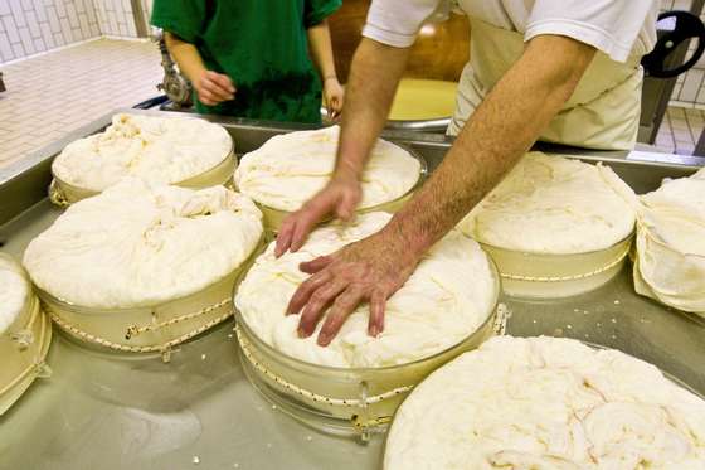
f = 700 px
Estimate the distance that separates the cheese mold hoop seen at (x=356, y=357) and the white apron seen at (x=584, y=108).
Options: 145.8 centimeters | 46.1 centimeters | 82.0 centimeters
82.0 centimeters
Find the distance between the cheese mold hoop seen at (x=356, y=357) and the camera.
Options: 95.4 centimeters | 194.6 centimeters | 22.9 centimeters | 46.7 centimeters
95.4 centimeters
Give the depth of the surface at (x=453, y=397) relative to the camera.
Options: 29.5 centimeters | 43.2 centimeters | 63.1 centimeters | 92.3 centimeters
92.3 centimeters
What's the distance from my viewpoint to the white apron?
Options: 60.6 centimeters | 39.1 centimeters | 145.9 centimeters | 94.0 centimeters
145.9 centimeters
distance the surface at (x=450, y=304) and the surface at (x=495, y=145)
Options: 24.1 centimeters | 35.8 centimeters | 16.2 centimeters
24.1 centimeters
